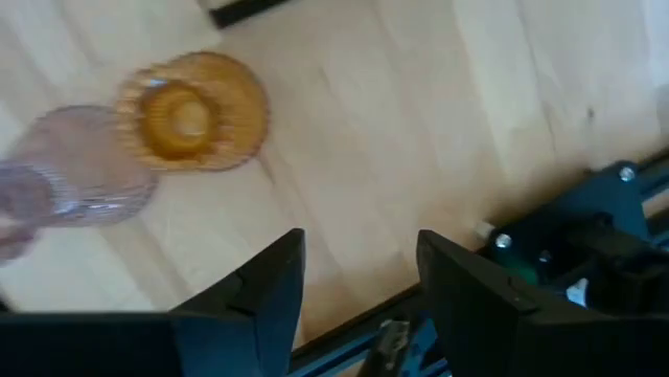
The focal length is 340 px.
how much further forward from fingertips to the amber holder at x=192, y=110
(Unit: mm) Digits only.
22

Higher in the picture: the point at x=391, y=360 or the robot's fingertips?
the robot's fingertips

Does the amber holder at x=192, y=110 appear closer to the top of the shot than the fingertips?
yes

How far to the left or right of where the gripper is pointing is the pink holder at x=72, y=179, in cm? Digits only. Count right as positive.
-13.1

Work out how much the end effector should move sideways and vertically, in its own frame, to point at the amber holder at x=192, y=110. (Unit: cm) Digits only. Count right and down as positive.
(-5.9, -3.9)

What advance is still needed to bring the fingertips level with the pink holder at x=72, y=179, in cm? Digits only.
5.0

